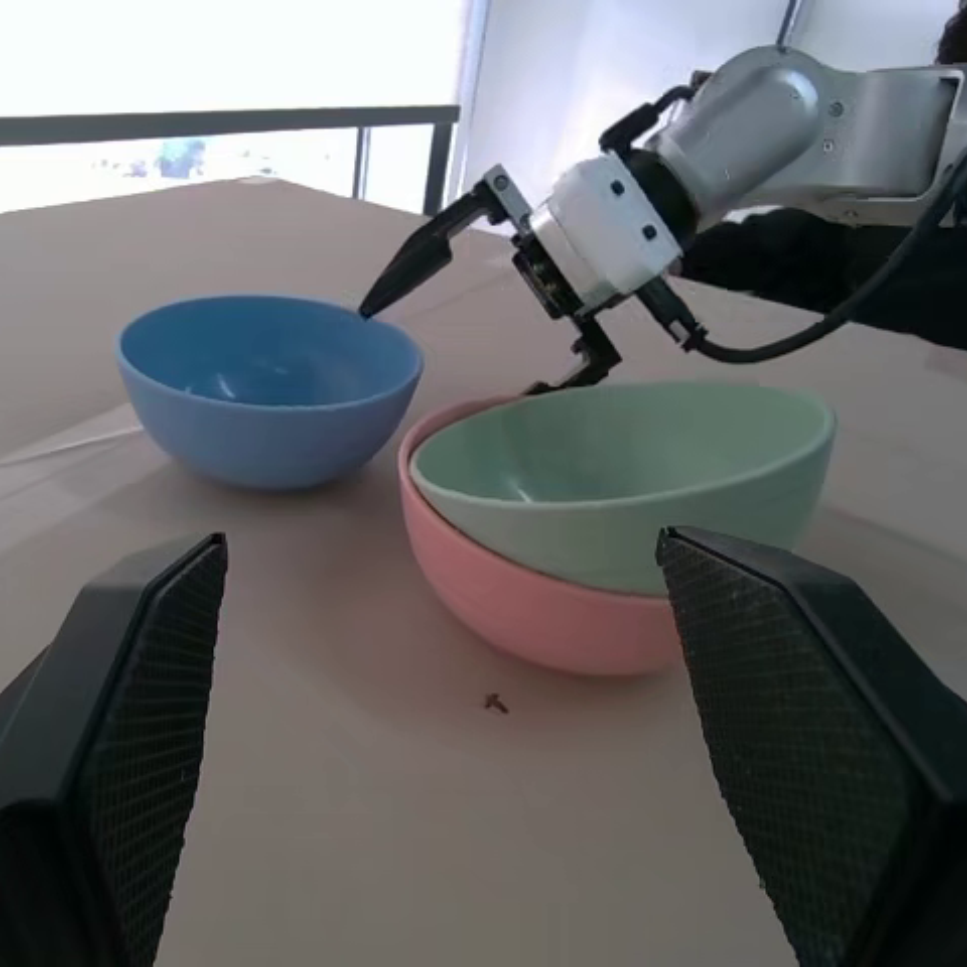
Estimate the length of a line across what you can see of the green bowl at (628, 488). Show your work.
Actual size ≈ 12.6 cm
Edges: (420, 488), (820, 488)
Size in the image = 820 − 420 = 400 px
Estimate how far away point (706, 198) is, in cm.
33.1
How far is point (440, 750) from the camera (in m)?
0.244
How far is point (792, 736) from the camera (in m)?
0.072
